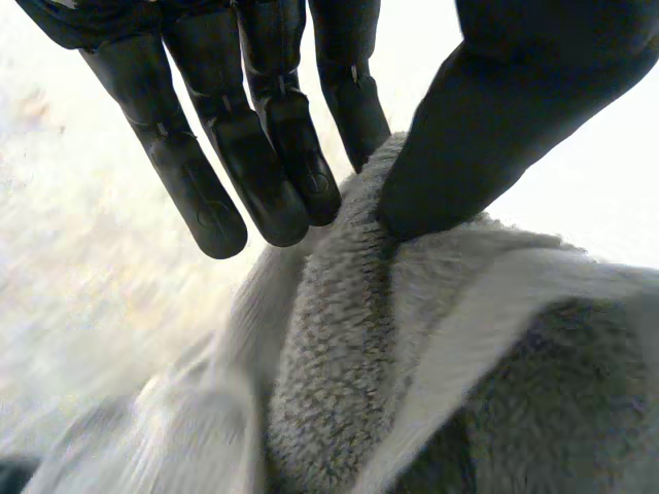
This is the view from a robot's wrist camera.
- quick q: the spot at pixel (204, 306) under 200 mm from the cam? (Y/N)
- N
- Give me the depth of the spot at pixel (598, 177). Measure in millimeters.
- 409 mm
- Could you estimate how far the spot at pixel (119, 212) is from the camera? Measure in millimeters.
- 480 mm
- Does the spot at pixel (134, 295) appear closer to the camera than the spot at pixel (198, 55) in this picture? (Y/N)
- N
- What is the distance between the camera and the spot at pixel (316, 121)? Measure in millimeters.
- 573 mm
